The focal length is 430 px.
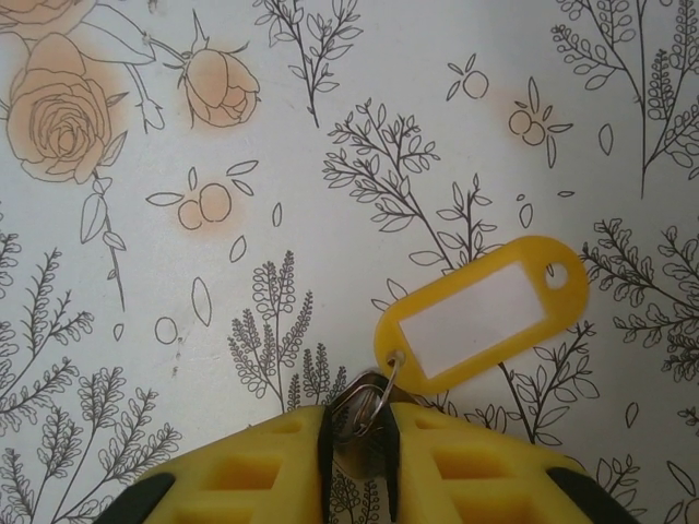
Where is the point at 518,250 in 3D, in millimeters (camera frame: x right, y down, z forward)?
(36, -2, 94)

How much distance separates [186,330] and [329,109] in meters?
0.06

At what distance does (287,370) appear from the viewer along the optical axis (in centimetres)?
9.8

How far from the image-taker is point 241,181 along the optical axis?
97mm

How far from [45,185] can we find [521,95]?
0.367 feet

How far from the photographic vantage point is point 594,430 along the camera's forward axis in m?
0.10

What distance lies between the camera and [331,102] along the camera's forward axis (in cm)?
9.5

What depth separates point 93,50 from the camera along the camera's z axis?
0.323 feet

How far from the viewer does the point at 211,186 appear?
0.321 feet

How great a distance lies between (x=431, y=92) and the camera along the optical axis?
0.09 metres

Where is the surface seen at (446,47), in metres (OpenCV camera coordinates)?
(0.021, -0.047, 0.093)

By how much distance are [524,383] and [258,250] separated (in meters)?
0.07

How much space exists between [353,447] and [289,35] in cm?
9.5

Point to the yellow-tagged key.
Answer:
(475, 311)

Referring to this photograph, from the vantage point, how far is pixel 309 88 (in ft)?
0.31
